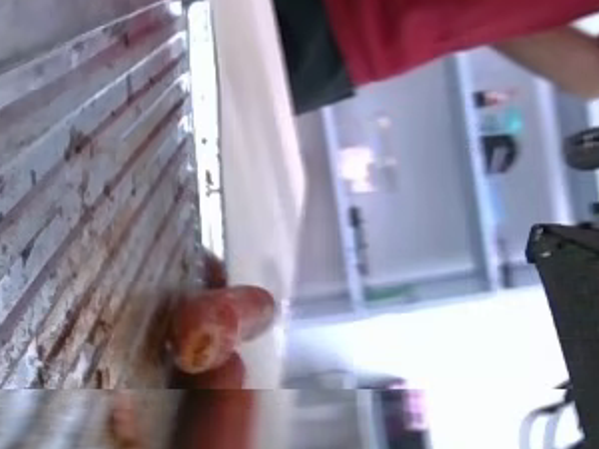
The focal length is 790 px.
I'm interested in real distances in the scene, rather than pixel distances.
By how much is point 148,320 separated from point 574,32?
79.3 centimetres

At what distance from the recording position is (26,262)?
125mm

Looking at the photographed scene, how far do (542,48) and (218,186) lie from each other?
0.685m

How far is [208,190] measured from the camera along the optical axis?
288 mm

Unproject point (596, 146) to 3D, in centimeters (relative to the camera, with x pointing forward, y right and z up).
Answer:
(35.2, 12.4, 3.3)

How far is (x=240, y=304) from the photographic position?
9.93 inches

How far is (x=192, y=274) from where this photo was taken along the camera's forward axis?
0.265 m

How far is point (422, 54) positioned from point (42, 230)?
77.0cm

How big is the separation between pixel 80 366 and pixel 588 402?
9.6 cm

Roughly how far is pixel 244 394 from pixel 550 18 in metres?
0.717

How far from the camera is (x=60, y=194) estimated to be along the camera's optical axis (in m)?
0.144

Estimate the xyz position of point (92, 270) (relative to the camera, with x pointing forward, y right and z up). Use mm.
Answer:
(163, -43, -10)

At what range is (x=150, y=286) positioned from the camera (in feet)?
0.692

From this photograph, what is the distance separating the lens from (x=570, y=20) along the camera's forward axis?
869 mm

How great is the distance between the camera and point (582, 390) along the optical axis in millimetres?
97

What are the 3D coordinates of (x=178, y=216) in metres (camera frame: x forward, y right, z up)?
(0.248, -0.038, 0.003)

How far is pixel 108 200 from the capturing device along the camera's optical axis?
0.576 ft
